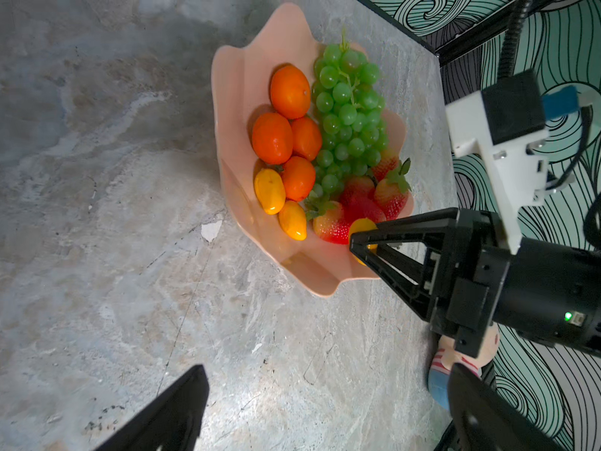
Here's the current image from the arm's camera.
> aligned with the fruit bowl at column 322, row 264 within 3 centimeters? Return a boolean.
false
> Could you estimate how far the fruit bowl is from the camera?
I'd say 25.7 centimeters.
